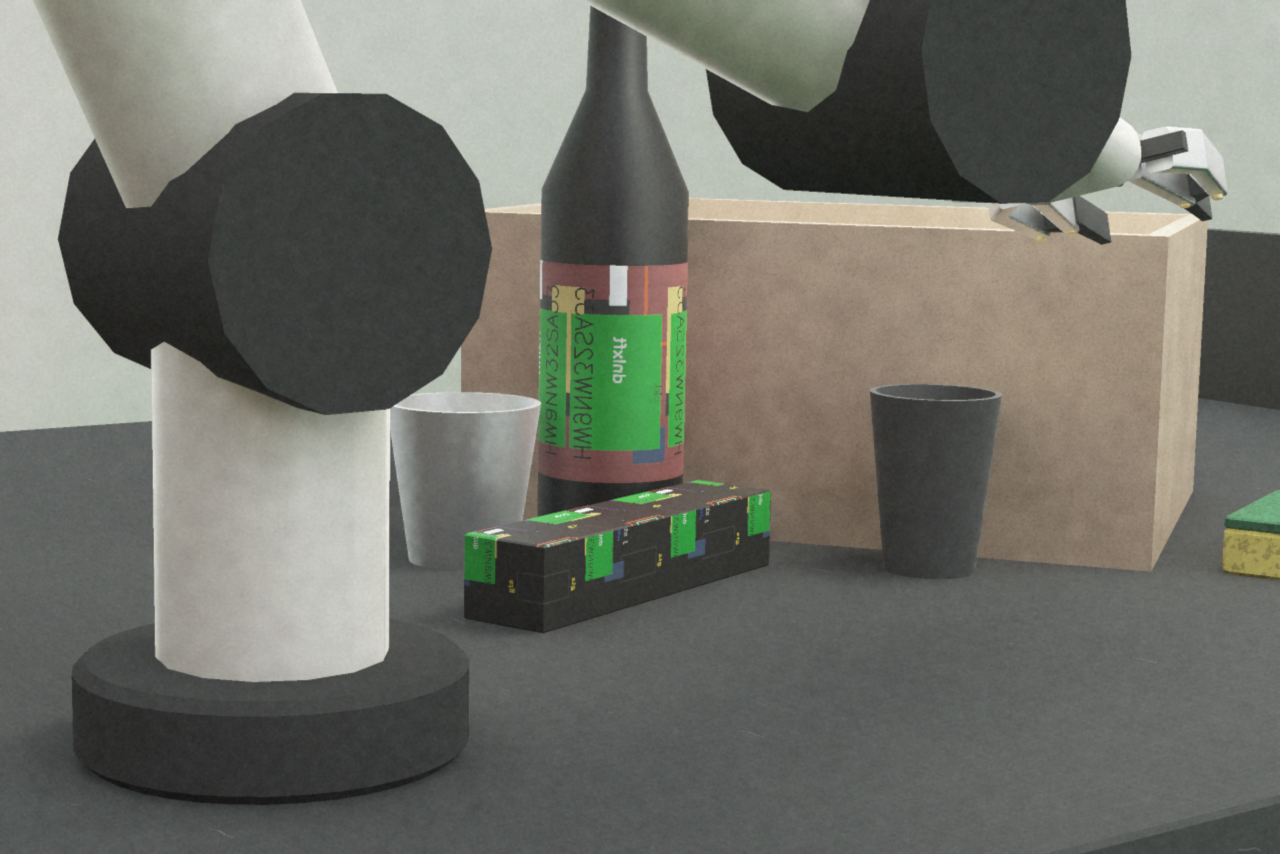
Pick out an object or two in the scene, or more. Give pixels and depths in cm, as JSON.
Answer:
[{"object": "box", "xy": [613, 554], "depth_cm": 101.5}]

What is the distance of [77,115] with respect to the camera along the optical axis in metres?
5.232

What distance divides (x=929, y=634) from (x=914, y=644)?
0.021 m

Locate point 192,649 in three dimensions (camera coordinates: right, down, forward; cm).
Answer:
(-15.2, 7.6, 75.9)

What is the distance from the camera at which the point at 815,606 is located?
3.414 feet

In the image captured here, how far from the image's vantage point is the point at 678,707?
2.828 feet

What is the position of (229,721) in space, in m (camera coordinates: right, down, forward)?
(-0.133, 0.096, 0.725)

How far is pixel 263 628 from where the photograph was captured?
751 mm

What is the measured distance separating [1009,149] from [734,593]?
0.349m

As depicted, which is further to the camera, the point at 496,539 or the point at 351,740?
the point at 496,539

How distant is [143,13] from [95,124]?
0.049m

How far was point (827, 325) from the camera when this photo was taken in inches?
46.10

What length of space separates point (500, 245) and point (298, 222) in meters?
0.512

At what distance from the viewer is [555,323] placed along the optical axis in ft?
3.715

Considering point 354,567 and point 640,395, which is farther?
point 640,395

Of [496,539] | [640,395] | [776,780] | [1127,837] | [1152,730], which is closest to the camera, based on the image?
[1127,837]

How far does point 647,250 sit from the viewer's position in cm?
111.8

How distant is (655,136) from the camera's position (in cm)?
112.7
